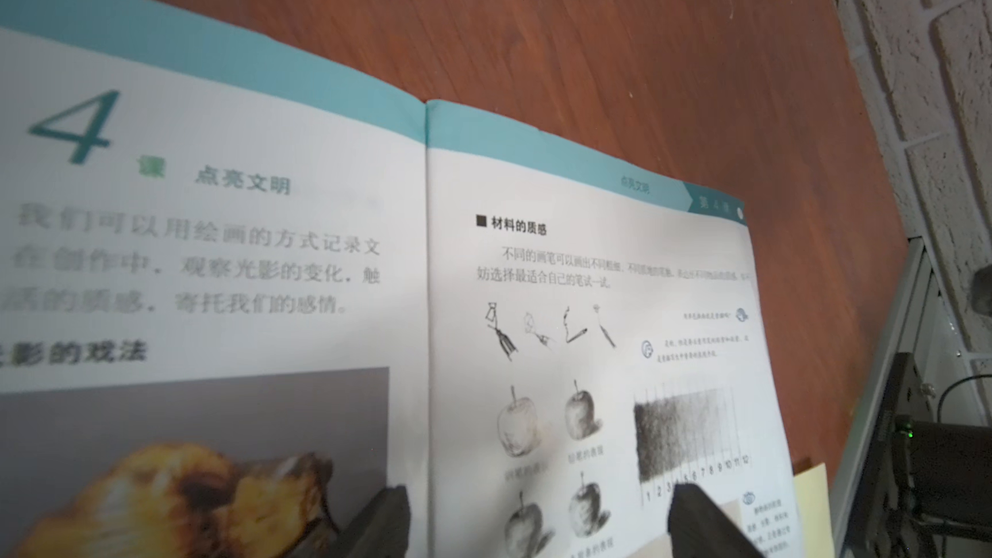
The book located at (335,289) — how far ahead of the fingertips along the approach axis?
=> 0.7 in
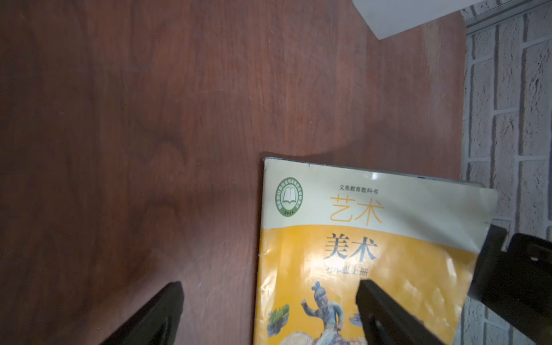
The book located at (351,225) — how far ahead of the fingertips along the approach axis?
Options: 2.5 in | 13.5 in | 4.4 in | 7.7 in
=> 2.5 in
